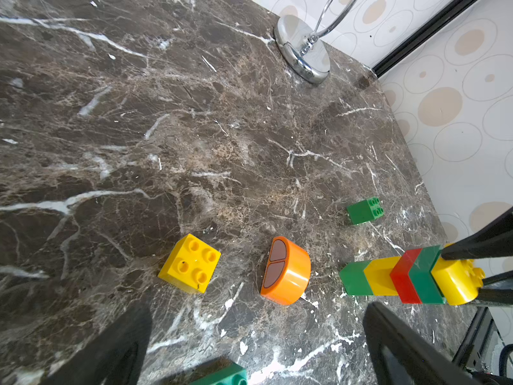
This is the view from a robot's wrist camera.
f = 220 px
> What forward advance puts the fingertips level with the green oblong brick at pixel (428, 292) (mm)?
85 mm
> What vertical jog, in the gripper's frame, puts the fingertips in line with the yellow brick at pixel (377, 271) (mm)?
Down 111 mm
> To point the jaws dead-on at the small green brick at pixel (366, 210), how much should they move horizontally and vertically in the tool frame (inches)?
Right 6.9 in / down 3.5 in
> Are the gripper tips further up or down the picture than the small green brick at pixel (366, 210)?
Down
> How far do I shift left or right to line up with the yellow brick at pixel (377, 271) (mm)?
Right 148 mm
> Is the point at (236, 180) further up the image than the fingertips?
Yes
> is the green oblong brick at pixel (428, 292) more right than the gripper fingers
Yes
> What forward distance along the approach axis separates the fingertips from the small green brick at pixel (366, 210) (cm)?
23.0 cm
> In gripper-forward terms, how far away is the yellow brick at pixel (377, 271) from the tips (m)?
0.131 m
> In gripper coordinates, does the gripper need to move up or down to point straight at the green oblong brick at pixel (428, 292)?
Down
